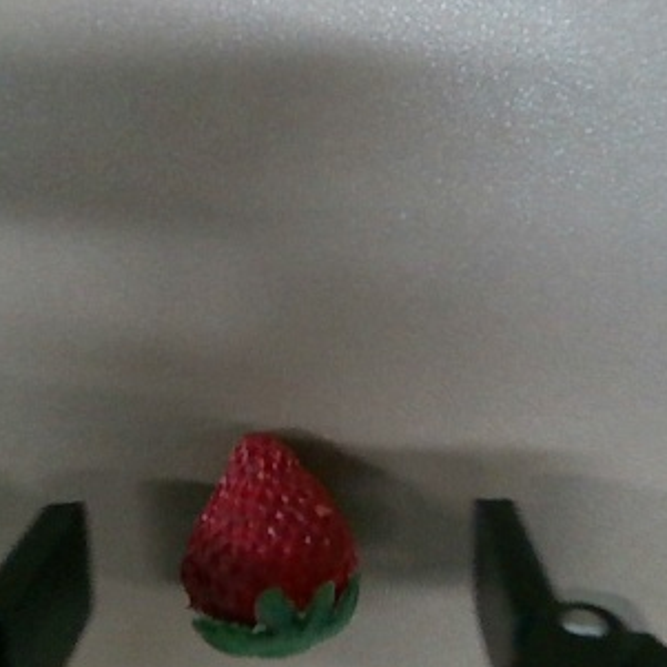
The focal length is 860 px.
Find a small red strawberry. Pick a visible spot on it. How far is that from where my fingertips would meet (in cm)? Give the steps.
Where the fingertips would meet: at (283, 559), depth ≈ 16.4 cm
Small red strawberry: at (273, 559), depth ≈ 14.3 cm
Ahead = object depth - fingertip depth = 14.3 - 16.4 = -2.1 cm
Right of the fingertips ≈ 0.0 cm
Down from the fingertips ≈ -0.8 cm
Straight-line distance = √(ahead² + right² + down²) = √((-2.1)² + 0.0² + (-0.8)²) = 2.2 cm
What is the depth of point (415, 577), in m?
0.162
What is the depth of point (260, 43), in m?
0.145
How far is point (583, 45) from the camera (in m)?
0.145
